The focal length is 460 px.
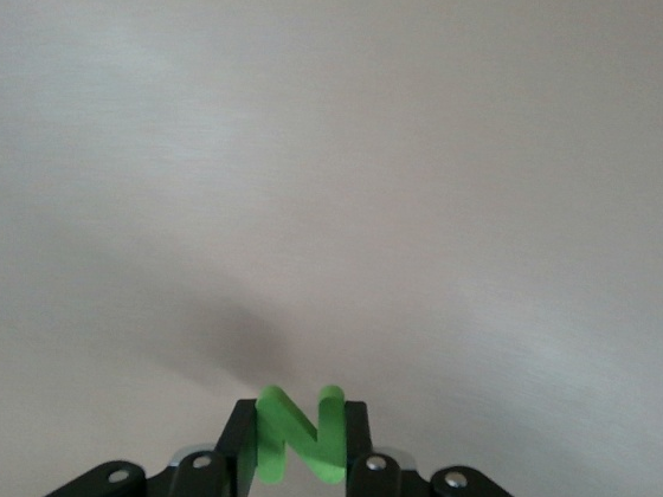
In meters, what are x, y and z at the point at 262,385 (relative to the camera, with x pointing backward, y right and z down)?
(-0.200, -0.031, 0.060)

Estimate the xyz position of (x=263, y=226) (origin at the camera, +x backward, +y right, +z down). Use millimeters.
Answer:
(-199, -29, -9)

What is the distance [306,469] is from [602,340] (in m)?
0.148

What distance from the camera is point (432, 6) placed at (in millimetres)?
201

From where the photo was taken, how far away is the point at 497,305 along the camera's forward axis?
20.6 centimetres

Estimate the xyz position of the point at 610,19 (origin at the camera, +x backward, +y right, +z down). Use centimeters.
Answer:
(-20.6, 12.3, -10.1)

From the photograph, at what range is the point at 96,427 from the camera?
196 mm

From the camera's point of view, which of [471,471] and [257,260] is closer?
[471,471]

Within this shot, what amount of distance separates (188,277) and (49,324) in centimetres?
6.3

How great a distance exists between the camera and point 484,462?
0.207 m

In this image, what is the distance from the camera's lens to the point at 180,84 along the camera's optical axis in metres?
0.195

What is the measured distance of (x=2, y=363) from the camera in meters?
0.193

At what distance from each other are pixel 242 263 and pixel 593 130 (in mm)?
167

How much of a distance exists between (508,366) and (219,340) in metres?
0.130

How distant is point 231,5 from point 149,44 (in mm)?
38

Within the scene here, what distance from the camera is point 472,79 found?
0.203 meters

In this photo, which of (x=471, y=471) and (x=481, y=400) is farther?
(x=481, y=400)

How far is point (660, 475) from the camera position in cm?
21.3

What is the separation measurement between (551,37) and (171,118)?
0.169 metres

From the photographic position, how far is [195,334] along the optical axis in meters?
0.198
